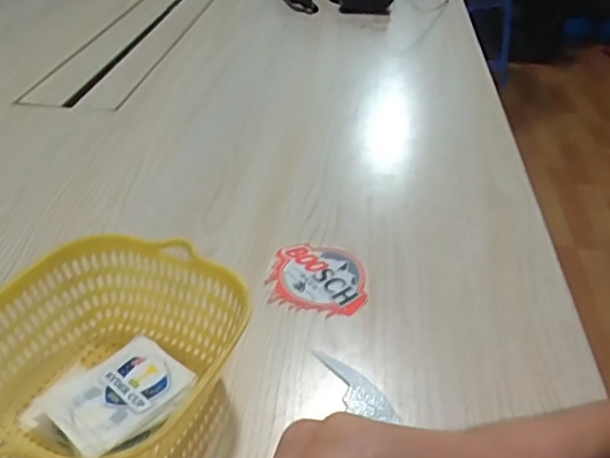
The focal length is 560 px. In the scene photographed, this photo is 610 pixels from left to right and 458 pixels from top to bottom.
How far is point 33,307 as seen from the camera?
1.341ft

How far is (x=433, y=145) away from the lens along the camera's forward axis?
0.739 metres

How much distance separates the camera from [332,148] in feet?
2.339

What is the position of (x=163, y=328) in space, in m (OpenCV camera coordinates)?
(-0.110, 0.077, 0.441)

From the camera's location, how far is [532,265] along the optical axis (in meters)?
0.543

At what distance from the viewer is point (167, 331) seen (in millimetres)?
440

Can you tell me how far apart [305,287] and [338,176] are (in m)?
0.213

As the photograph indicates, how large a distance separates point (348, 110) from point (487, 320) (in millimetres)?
426

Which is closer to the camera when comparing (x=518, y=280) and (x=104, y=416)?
(x=104, y=416)

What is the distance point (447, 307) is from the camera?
0.480 meters

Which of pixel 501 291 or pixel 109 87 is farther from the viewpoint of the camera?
pixel 109 87

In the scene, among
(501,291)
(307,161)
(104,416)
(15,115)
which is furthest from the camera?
(15,115)

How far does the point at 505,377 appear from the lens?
41.6cm

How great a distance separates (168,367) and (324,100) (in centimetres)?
51.0

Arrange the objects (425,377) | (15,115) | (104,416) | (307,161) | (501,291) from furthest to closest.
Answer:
(15,115), (307,161), (501,291), (425,377), (104,416)

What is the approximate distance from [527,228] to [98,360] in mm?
471

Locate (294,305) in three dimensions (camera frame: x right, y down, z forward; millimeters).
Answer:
(-9, 65, 477)

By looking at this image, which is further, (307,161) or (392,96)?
(392,96)

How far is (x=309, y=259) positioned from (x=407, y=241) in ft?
0.334

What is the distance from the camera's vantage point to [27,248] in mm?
536

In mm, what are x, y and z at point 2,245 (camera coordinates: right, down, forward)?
(-288, 16, 544)

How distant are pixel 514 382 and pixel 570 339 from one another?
0.246ft

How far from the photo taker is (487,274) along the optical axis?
522mm
